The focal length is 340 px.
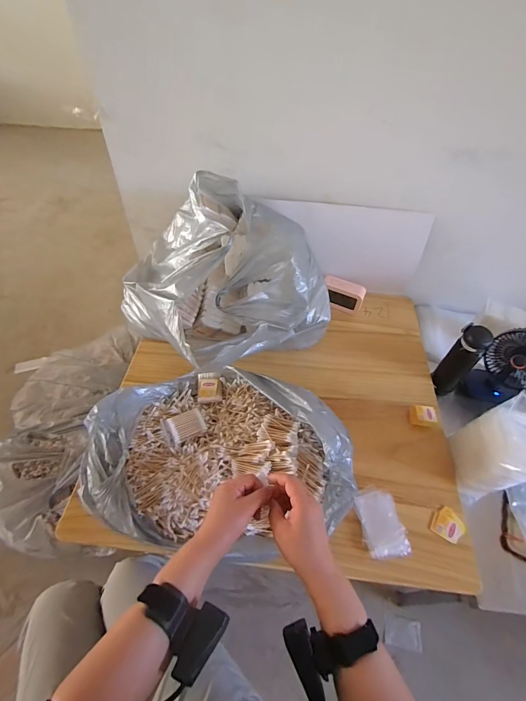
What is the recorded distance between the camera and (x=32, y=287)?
5.685ft

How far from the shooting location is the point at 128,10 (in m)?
0.662

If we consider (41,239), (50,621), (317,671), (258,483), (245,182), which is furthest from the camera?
(41,239)

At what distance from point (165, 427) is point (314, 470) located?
319mm

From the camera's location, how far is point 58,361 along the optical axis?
1.324m

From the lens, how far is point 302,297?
778mm

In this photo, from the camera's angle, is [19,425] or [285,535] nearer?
[285,535]

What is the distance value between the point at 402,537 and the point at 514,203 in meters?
1.124

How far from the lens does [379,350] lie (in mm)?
951

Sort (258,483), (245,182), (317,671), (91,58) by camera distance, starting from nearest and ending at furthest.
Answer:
(317,671), (258,483), (91,58), (245,182)

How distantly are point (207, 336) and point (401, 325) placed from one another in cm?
56.6

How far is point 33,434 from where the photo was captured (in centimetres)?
104.0

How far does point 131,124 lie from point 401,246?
760 mm

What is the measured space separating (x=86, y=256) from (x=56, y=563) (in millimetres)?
1505

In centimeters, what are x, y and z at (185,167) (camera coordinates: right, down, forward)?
(-20.6, -48.4, 89.5)

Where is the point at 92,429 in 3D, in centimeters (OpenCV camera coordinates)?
(-33.1, 15.4, 65.6)

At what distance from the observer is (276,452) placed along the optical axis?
0.656 metres

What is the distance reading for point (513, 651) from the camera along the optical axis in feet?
3.006

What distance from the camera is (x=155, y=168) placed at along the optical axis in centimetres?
88.5

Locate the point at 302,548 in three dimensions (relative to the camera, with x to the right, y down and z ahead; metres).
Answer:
(0.050, 0.251, 0.429)

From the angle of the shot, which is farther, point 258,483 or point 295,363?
point 295,363

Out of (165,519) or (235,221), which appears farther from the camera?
(235,221)

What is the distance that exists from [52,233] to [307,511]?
2221 millimetres
